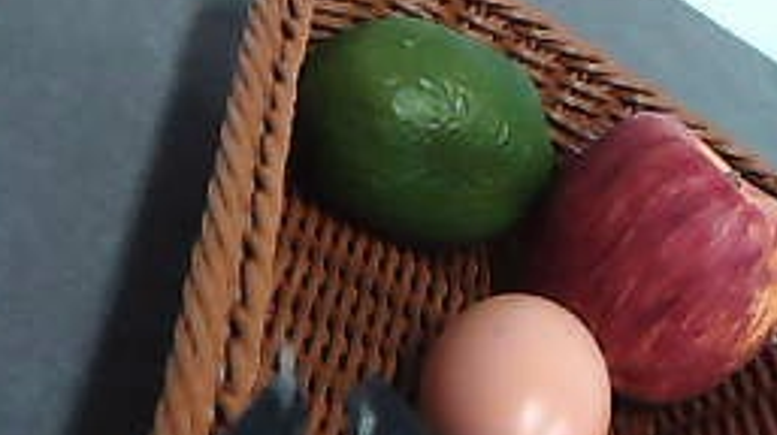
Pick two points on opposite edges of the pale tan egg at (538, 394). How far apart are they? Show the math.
Real size ≈ 4.3 cm
Edges: (433, 344), (610, 429)
Size in pixels = √((610 - 433)² + (429 - 344)²) = 196 px
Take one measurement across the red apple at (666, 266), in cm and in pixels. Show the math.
Real size ≈ 7.0 cm
Edges: (566, 166), (757, 356)
Size in pixels = √((757 - 566)² + (356 - 166)²) = 269 px
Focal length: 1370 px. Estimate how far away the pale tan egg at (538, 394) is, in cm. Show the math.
Distance = focal length · real size / size in pixels = 1370 · 4.3 / 196 = 30.1 cm
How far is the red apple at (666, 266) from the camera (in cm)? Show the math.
Distance = focal length · real size / size in pixels = 1370 · 7.0 / 269 = 35.7 cm
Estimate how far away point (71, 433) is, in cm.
27.7
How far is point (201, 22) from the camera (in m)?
0.435
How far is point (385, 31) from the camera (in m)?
0.359
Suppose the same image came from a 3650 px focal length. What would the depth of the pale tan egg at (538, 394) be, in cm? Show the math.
Distance = focal length · real size / size in pixels = 3650 · 4.3 / 196 = 80.1 cm
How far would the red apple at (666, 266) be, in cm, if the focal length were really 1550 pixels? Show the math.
Distance = focal length · real size / size in pixels = 1550 · 7.0 / 269 = 40.3 cm
